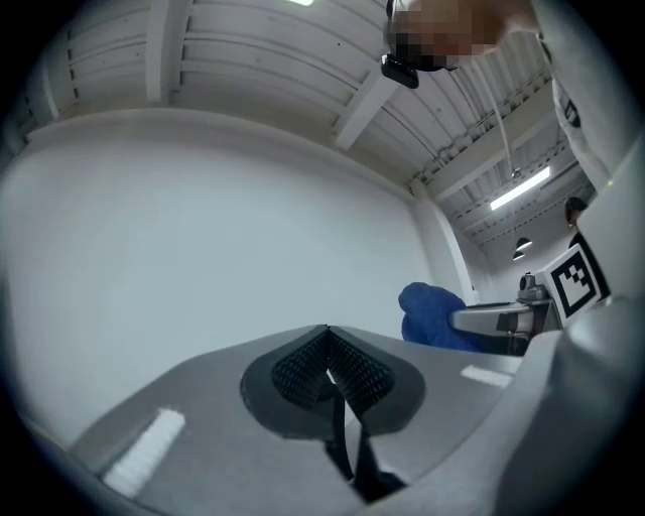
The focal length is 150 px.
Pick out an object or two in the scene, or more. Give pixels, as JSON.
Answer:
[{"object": "cloth", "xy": [429, 315]}]

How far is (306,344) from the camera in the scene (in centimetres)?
8.4

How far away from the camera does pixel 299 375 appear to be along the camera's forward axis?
0.248 feet

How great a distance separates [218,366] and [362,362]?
73 millimetres

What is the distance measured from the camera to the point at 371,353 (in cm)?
7.0

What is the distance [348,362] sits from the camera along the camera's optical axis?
0.268 ft

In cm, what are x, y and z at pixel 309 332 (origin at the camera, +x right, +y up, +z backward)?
(-0.9, -5.1, -9.6)

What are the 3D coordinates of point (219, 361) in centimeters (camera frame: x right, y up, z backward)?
(-5.2, -5.2, -5.7)

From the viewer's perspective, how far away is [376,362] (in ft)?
0.21

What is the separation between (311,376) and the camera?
0.280 ft

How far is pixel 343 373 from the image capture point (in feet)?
0.28

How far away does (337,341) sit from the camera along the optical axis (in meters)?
0.09
